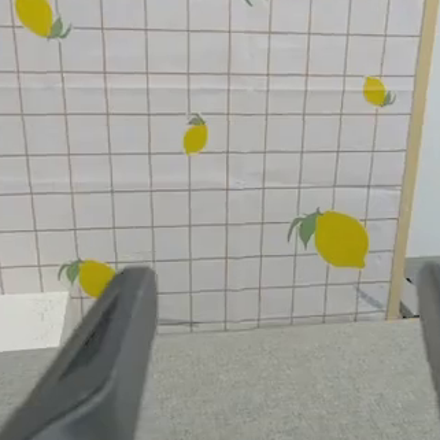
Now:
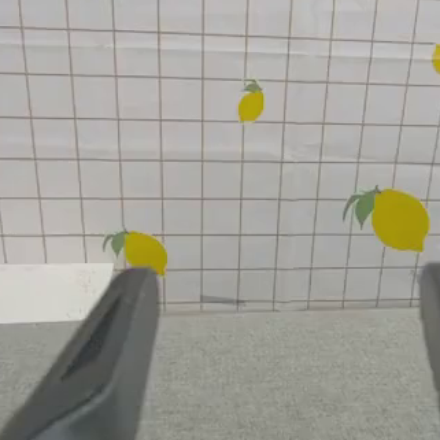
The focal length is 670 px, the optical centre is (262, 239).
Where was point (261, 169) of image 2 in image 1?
[207, 196]
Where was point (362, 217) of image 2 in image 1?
[305, 238]
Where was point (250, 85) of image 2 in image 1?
[194, 119]
